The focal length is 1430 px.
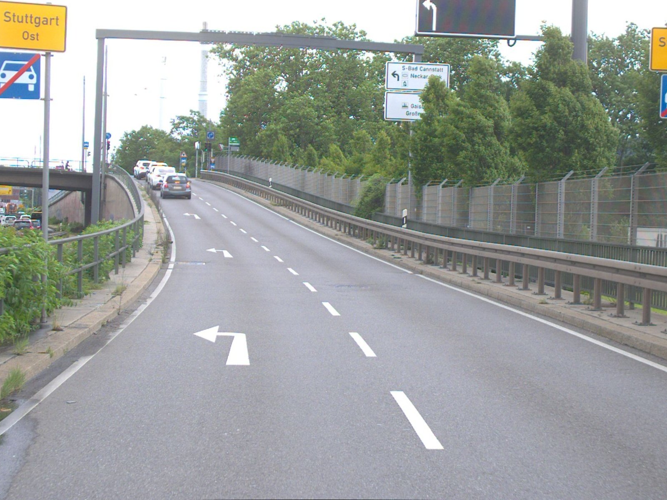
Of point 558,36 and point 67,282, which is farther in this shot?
point 558,36

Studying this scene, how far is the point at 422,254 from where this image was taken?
42006mm

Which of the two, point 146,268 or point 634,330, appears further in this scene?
point 146,268

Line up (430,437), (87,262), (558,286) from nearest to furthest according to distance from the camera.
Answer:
(430,437) < (87,262) < (558,286)

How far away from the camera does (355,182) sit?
64.3 meters

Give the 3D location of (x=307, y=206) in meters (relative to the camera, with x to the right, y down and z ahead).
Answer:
(-1.35, -2.23, 74.64)

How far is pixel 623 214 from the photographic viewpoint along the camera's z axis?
24.5 m

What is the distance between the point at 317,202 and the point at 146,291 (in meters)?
44.7

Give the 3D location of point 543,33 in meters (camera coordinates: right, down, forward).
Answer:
(4.95, -5.06, 33.71)

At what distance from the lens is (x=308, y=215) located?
69.0m

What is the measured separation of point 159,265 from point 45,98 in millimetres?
16888

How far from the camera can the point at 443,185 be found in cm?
4540

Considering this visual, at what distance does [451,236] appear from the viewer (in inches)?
1436

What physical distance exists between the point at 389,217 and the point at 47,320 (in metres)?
37.0

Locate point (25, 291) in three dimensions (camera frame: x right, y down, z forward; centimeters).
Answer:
(-341, 45, 1573)

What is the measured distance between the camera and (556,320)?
21.7 metres

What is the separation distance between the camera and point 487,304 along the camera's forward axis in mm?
24791

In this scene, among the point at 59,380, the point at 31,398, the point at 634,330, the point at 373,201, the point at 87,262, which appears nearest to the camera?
the point at 31,398

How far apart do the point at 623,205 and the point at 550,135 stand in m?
5.26

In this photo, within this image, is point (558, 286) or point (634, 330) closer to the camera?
point (634, 330)

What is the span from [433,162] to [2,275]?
105 ft

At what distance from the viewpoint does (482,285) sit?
95.3ft

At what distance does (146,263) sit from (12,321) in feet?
67.2
